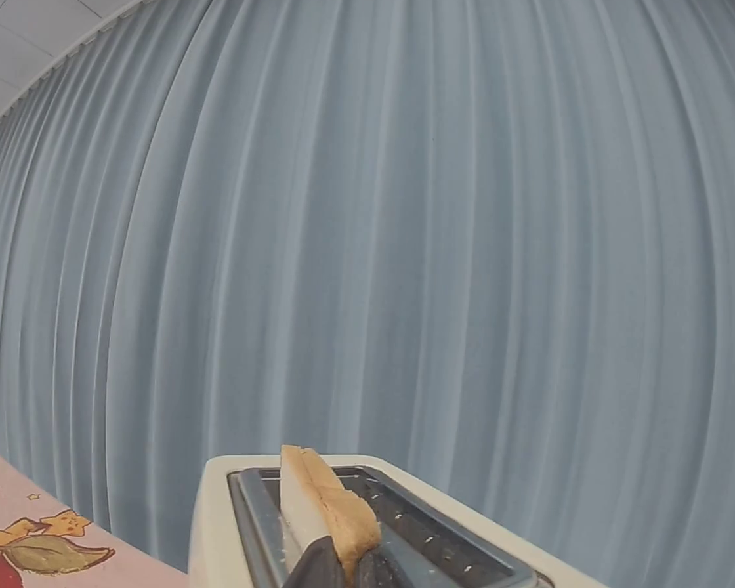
(1) I'm trying to figure out if the spot at 88,458 or the spot at 388,451 is closer to the camera. Which?
Solution: the spot at 388,451
(2) I'm trying to figure out if the spot at 355,177 or the spot at 499,477 is closer to the camera. Which?
Solution: the spot at 499,477
(3) I'm trying to figure out if the spot at 129,474 or the spot at 511,320 is closer to the camera. Which?
Solution: the spot at 511,320
(4) What's the straight distance from the spot at 511,320 over to the spot at 355,177? Report lengths in inches.
Solution: approximately 19 in
